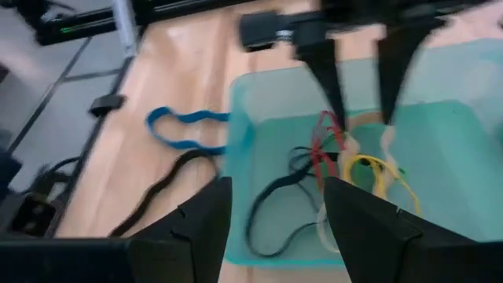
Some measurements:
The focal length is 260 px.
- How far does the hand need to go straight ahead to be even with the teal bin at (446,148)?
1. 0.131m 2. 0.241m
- 1
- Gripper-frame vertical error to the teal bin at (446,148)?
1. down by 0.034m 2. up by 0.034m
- 1
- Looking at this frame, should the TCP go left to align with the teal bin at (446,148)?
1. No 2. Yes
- 1
